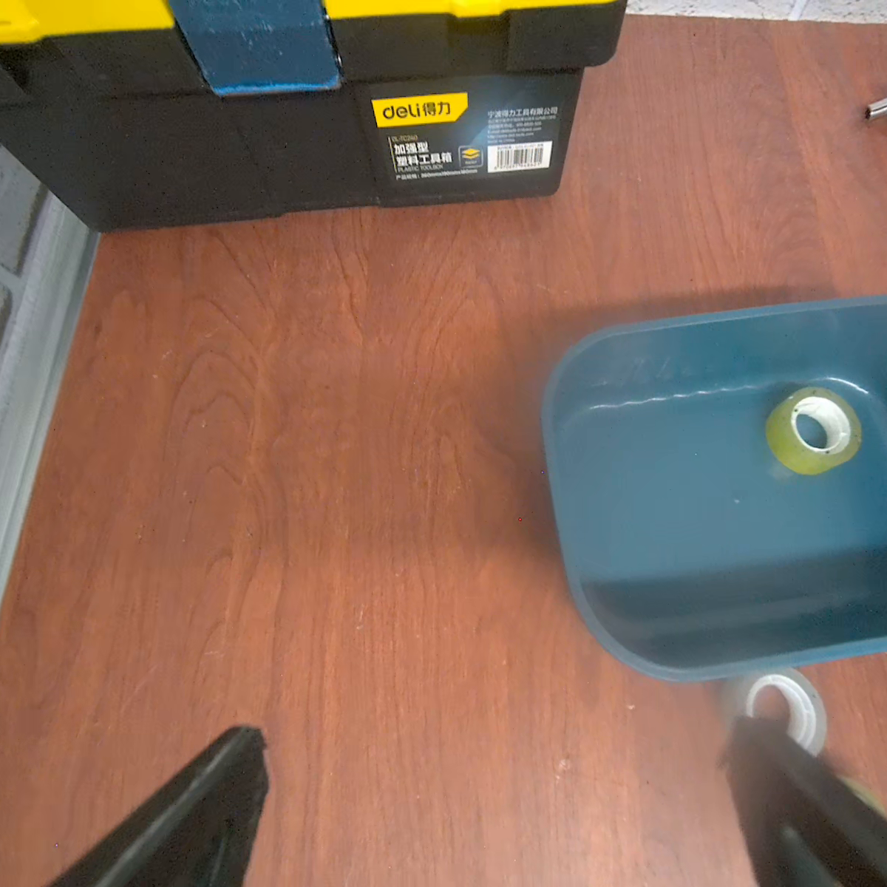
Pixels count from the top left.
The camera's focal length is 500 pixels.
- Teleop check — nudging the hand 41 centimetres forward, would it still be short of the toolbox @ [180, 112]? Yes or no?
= No.
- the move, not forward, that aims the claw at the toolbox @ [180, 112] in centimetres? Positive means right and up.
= (-17.6, 12.2)
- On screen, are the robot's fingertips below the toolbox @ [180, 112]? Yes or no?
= Yes.
